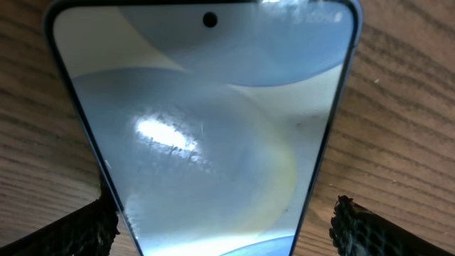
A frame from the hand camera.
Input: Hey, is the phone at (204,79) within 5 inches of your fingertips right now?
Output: yes
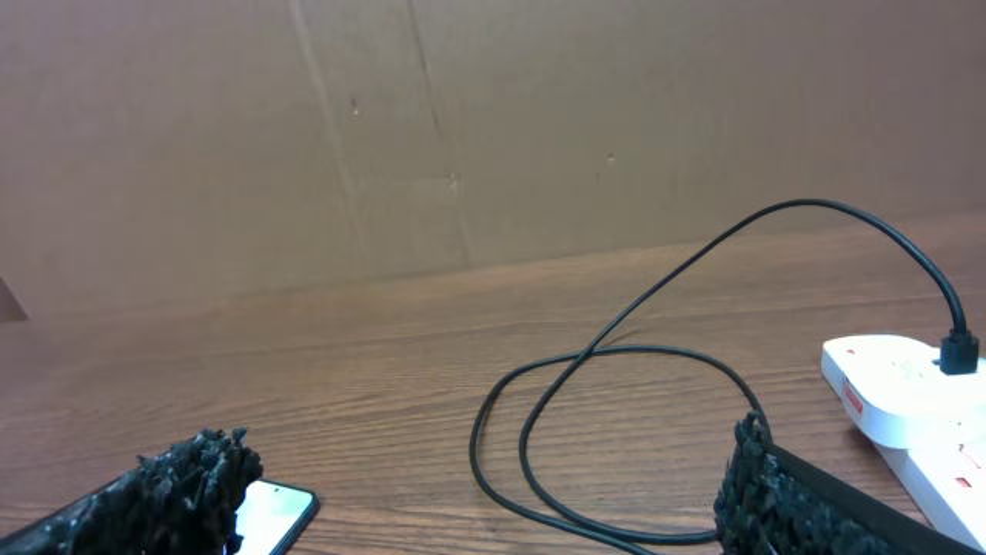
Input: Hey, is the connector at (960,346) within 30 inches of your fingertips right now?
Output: yes
